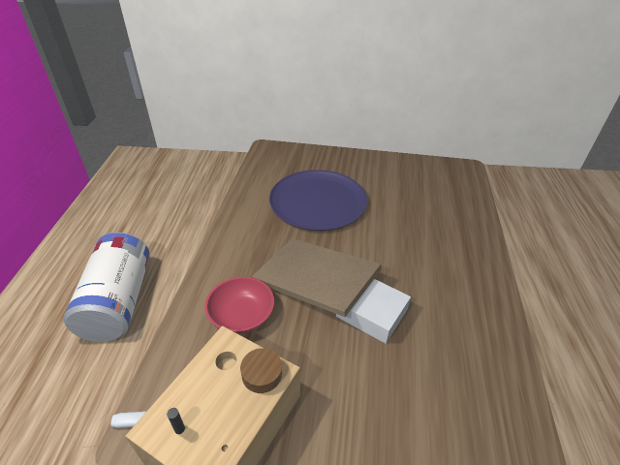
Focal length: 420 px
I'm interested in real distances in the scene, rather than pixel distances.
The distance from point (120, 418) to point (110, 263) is 17 cm.
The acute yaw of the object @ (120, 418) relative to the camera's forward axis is 85 deg.
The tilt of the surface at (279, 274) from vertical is 78 deg.
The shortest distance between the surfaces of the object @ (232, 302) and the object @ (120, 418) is 11 cm.
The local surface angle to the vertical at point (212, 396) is 90 deg.
